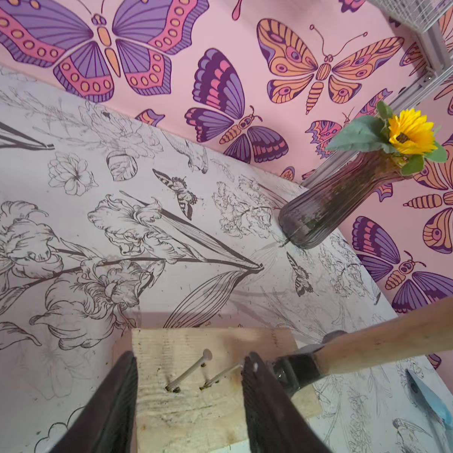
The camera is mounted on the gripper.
Tell me if the block seen at (214,336) is further right than the fingers. -> yes
Is the block seen at (214,336) beyond where the jaws end up after a 3 in advance along their pointing direction? -> yes
